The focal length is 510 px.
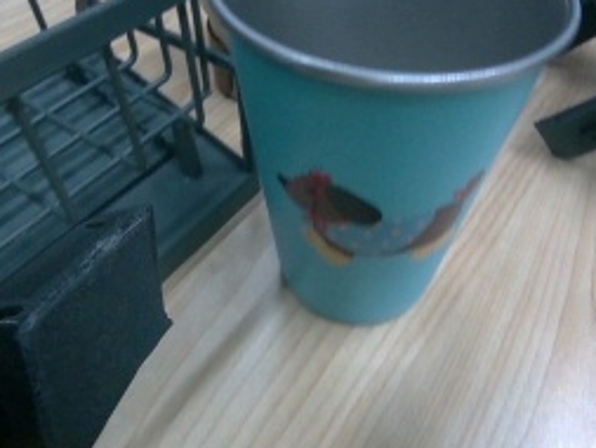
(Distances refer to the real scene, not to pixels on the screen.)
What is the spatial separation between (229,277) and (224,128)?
0.288 feet

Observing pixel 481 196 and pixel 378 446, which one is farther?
pixel 481 196

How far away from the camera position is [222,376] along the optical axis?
17.3 centimetres

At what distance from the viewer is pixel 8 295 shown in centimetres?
6.9

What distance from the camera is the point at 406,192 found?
0.120 m

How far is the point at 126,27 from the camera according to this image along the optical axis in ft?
0.434

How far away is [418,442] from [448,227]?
69 millimetres

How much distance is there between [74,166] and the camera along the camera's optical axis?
0.652 ft

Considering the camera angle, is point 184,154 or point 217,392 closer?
point 217,392

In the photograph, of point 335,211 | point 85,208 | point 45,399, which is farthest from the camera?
point 85,208

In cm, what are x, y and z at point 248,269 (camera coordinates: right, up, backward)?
(-1.9, -1.8, -20.0)

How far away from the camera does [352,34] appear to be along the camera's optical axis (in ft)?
0.544

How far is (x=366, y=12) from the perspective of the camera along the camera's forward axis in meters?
0.162

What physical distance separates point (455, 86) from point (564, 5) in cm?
4.7

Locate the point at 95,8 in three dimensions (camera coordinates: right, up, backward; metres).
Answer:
(-0.048, 0.052, -0.125)

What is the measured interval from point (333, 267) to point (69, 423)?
93 millimetres

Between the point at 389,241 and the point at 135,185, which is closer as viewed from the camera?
the point at 389,241

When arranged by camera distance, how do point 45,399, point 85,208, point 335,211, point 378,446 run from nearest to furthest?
point 45,399 → point 335,211 → point 378,446 → point 85,208

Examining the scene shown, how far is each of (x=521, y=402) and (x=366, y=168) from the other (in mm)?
105

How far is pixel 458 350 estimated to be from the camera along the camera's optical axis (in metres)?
0.177

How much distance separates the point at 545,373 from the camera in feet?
0.559

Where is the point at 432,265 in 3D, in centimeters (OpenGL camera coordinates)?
(4.3, -1.3, -16.1)

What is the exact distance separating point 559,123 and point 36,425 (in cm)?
22.4
